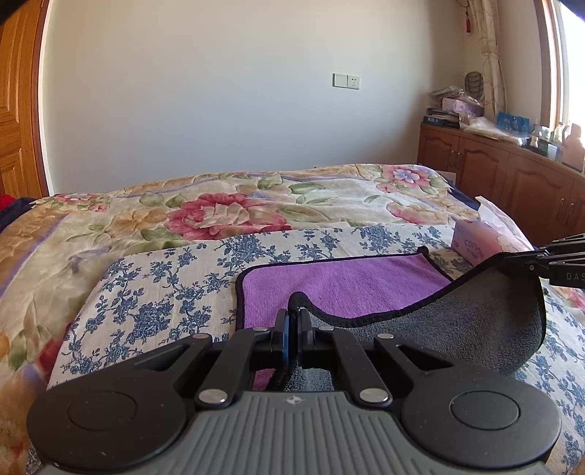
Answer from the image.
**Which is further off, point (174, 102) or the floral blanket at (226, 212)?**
point (174, 102)

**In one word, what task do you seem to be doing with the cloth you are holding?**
Folding

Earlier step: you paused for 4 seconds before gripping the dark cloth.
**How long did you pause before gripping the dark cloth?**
4 seconds

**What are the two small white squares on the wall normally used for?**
They look like wall switches, which are normally used to turn lights on and off.

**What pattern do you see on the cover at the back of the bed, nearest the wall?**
Large pink flowers with leaves

